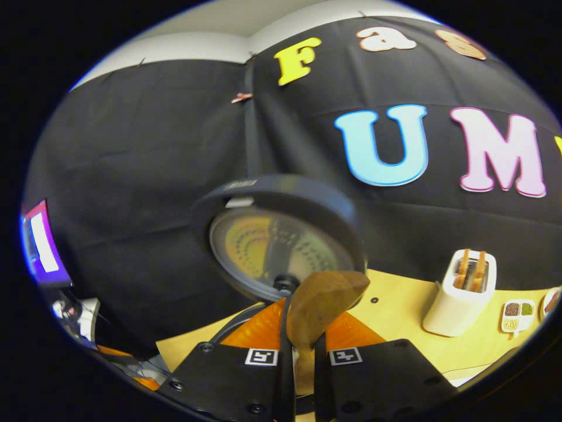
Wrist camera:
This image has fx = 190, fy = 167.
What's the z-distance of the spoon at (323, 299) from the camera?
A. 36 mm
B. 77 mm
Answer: B
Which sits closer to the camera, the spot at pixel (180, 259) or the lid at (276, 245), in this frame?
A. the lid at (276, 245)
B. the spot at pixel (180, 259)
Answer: A
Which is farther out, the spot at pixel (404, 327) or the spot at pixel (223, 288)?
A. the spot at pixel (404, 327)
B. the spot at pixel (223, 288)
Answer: B
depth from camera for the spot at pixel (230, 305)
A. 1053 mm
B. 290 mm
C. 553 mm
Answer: A
